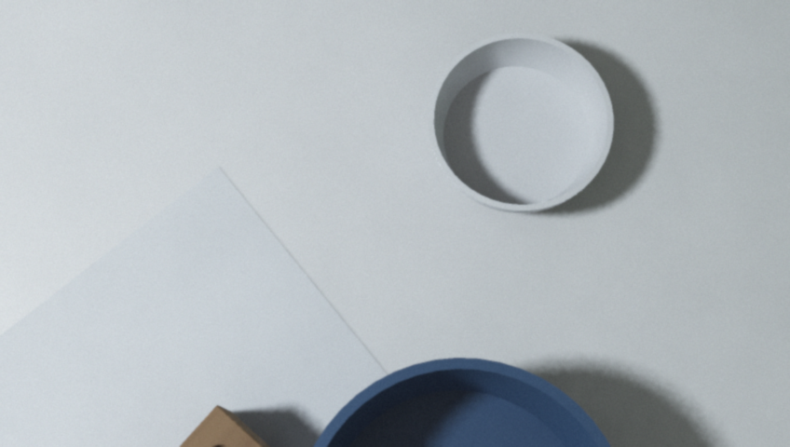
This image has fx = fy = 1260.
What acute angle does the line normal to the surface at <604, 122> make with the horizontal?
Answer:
About 10 deg.
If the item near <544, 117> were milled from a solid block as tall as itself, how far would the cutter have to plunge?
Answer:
About 2.3 cm.
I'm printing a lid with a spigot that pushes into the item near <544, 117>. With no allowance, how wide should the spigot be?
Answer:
About 7.2 cm.
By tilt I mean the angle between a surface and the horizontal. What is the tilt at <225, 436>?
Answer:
About 0 deg.
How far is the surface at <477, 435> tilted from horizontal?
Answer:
About 0 deg.
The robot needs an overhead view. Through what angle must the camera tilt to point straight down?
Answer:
About 12 deg.
